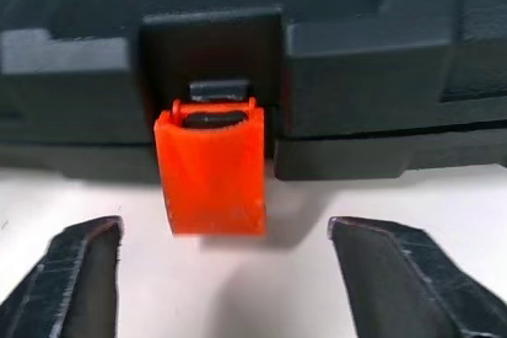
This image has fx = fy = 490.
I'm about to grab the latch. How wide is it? about 2.7 cm
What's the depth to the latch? about 12.2 cm
